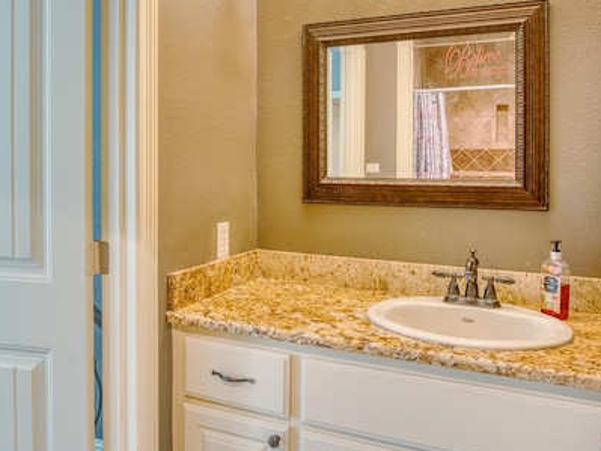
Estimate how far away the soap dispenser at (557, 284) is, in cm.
146.4
